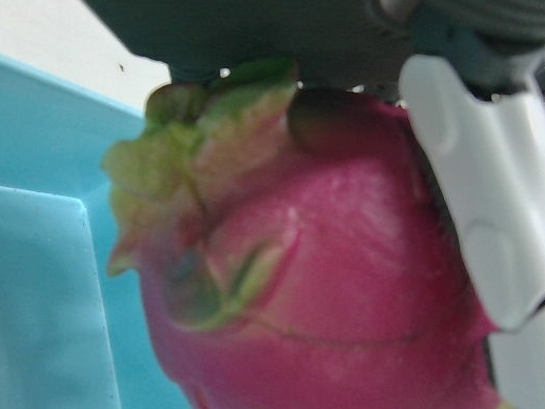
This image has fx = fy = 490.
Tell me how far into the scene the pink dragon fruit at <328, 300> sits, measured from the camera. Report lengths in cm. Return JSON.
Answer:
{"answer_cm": 8.7}
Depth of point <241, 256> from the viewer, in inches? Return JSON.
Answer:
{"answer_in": 3.4}
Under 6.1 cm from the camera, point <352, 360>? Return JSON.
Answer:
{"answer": false}
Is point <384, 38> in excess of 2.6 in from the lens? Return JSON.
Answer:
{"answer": true}
